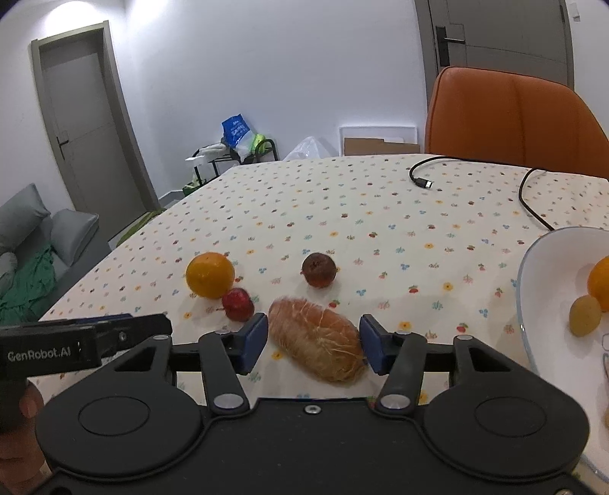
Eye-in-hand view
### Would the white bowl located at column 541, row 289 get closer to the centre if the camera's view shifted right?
Yes

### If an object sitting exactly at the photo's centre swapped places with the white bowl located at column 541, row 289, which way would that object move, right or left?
Right

